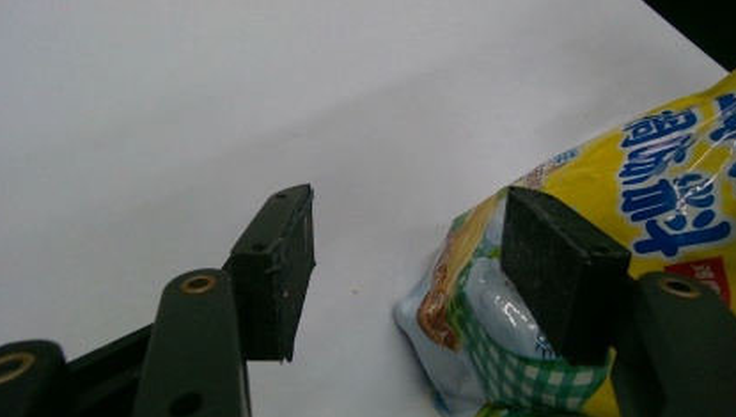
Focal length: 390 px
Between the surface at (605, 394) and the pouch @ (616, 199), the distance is 0.056 m.
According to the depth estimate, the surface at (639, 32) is 0.434 m from the camera.
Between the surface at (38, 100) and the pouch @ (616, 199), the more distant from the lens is the surface at (38, 100).
